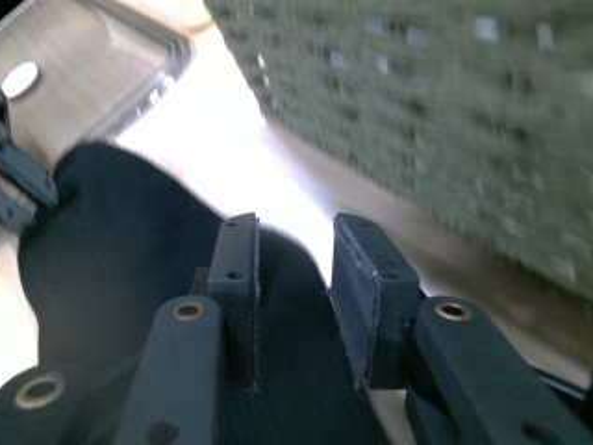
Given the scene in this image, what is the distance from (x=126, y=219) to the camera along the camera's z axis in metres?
0.182

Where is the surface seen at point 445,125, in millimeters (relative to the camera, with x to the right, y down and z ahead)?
(36, -24, 101)

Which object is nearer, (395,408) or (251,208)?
(395,408)

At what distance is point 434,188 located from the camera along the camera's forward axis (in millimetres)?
127

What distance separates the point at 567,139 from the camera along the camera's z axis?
0.079 m

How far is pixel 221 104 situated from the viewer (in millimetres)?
212

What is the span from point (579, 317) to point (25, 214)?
0.716 feet

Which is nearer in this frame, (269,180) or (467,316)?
(467,316)

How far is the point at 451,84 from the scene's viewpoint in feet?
0.295

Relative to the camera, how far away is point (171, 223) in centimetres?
17.7

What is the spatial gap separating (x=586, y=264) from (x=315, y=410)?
74mm

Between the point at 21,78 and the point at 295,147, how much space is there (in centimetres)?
27.5

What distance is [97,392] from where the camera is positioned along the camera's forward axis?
0.187ft

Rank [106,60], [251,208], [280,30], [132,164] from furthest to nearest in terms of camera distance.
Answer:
[106,60], [132,164], [251,208], [280,30]

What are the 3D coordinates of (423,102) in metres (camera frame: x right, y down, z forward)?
(0.031, -0.029, 0.101)

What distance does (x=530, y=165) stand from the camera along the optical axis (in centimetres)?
9.1

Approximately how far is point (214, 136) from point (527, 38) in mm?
155

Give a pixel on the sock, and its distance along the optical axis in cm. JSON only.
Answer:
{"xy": [119, 251], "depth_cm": 17.5}
